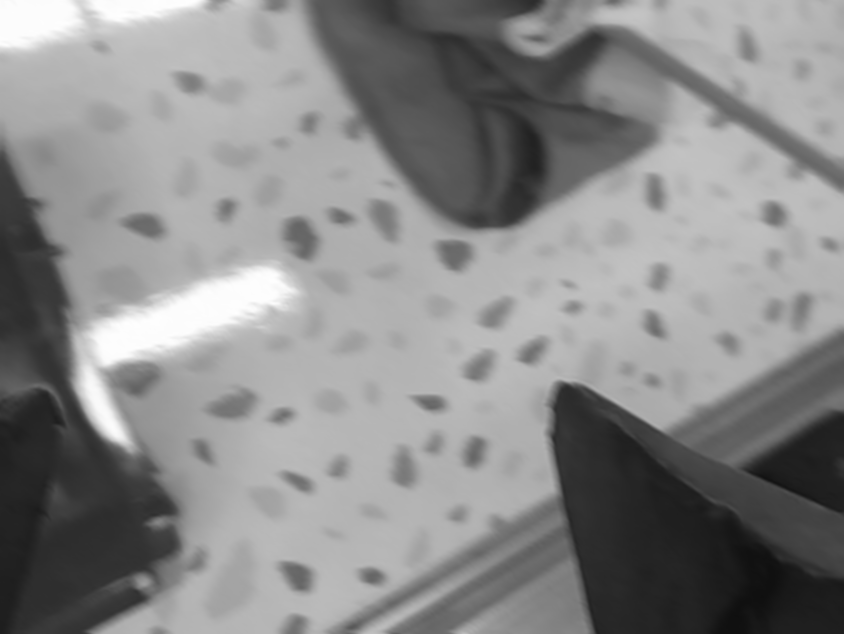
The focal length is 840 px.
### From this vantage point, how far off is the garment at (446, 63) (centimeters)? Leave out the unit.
36.9

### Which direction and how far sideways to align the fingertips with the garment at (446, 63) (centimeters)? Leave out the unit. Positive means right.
+5.2

